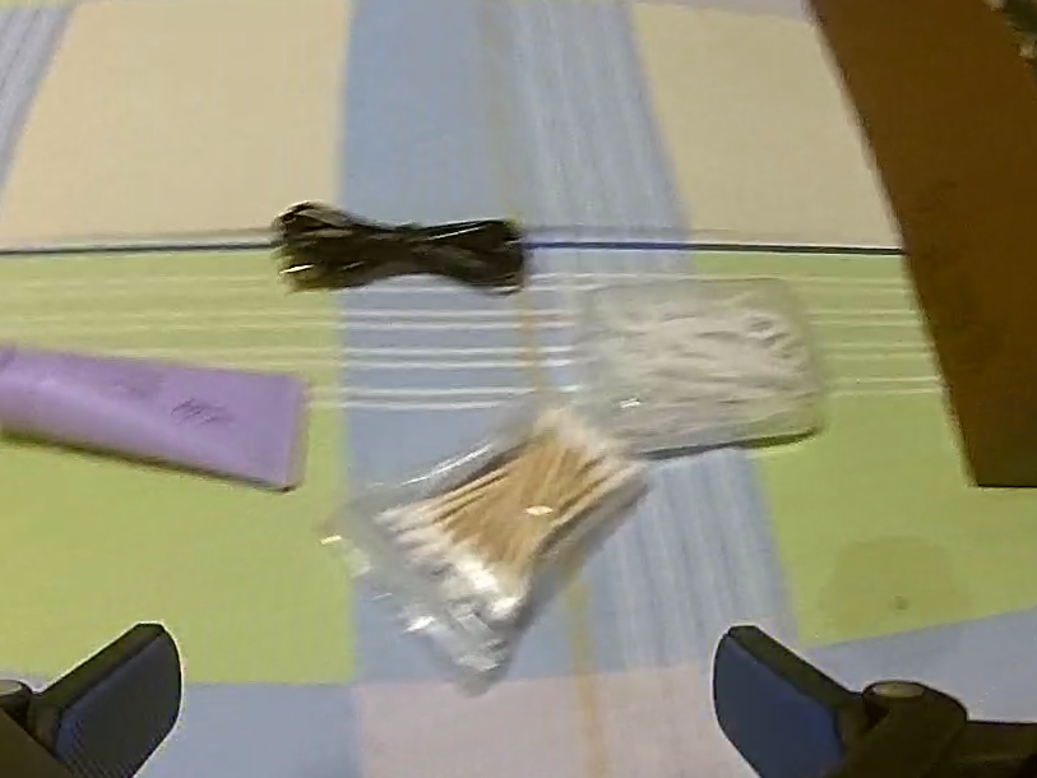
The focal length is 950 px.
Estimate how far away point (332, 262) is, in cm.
34.9
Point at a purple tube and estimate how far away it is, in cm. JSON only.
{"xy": [142, 412], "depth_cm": 29.7}
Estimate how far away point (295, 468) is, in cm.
30.9
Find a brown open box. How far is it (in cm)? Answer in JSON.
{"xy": [908, 135], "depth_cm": 38.4}
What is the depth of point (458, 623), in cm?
28.8
